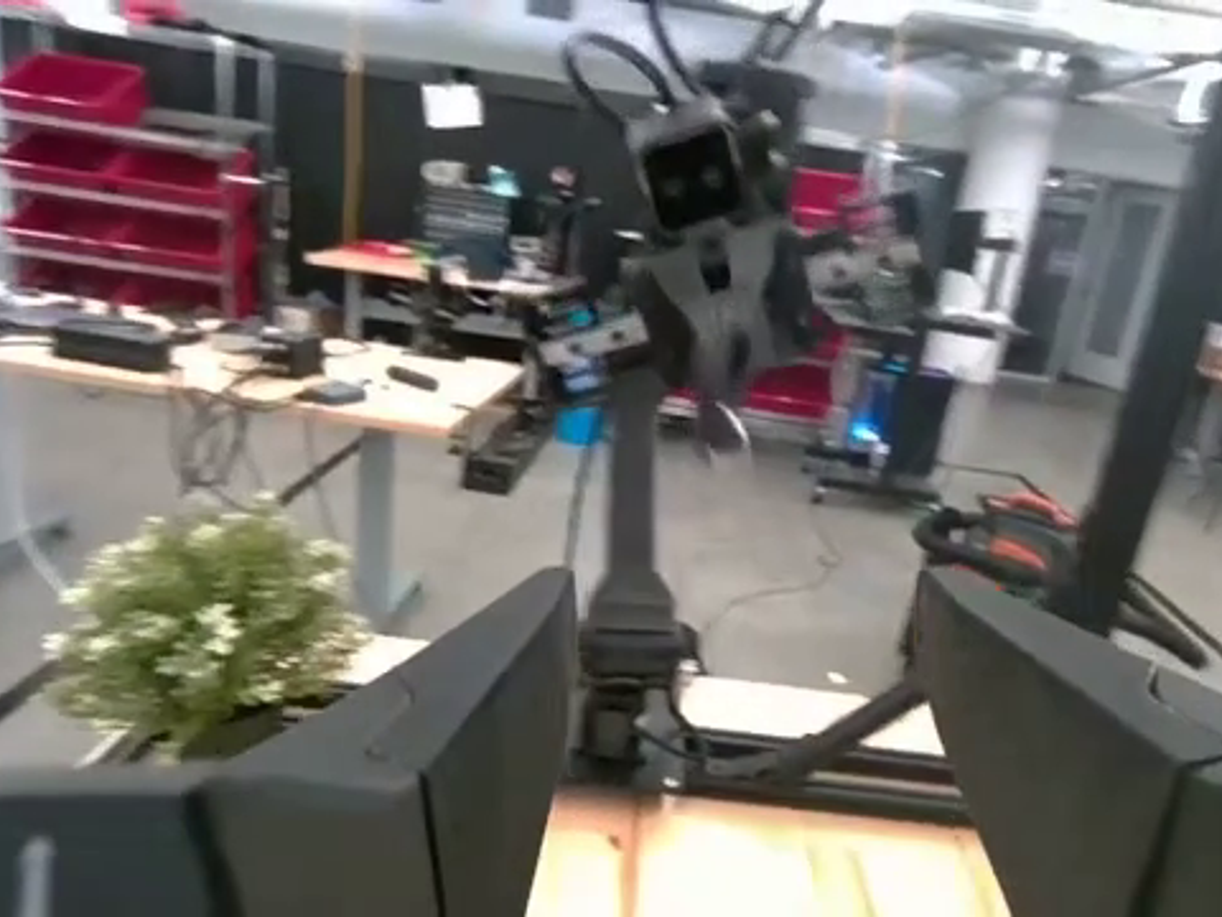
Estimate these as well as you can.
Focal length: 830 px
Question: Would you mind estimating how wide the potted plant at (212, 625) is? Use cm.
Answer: 15 centimetres

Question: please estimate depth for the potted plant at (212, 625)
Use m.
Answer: 0.53 metres

